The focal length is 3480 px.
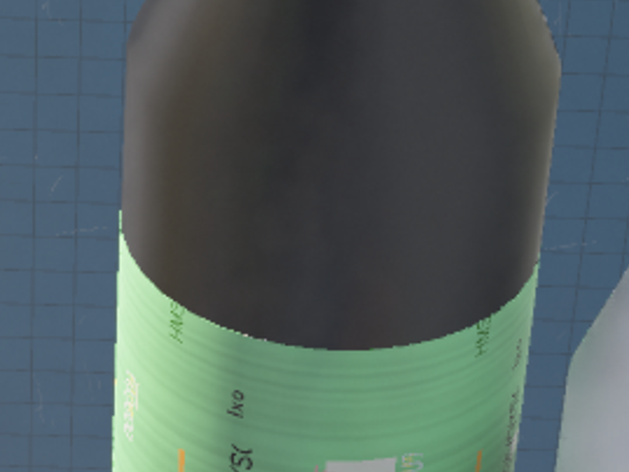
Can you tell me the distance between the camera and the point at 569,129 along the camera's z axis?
112.2 centimetres

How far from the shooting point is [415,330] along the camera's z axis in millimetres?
601

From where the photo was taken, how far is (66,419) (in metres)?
1.184

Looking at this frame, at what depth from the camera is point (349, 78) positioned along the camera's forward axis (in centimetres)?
57.6

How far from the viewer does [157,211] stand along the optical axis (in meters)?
0.603

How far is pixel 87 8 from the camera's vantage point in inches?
42.93

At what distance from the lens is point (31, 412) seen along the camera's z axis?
3.877 feet
